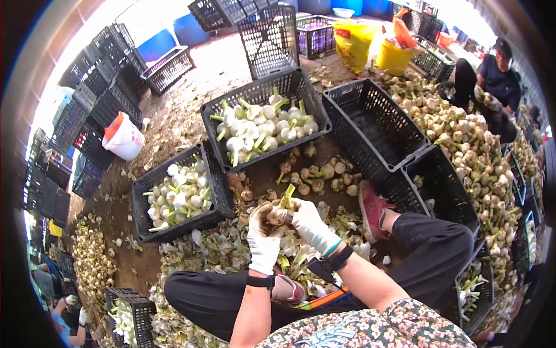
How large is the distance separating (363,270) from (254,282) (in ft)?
0.75

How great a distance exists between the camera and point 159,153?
843mm

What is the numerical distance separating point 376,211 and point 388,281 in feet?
1.26

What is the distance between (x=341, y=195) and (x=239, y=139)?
19.14 inches

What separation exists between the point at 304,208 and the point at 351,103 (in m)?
0.73

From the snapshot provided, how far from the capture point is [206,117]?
614 millimetres

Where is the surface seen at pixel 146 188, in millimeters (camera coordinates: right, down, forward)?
(-678, 31, 681)

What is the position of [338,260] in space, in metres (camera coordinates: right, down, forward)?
(0.106, 0.157, 0.324)

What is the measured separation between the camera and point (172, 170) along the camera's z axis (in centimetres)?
64.8

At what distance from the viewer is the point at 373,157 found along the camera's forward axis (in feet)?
1.95

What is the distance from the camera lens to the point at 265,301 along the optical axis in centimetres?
32.2

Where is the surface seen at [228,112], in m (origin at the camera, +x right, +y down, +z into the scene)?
(-0.225, -0.277, 0.648)

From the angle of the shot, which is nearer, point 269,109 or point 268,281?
point 268,281

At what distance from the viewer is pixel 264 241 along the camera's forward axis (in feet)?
1.18

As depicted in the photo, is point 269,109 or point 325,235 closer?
point 325,235

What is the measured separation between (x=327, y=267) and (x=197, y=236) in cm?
58.4

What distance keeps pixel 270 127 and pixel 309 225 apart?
18.66 inches

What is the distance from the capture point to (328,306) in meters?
0.44

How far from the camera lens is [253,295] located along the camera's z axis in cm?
31.3

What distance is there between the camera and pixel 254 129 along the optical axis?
2.146 feet
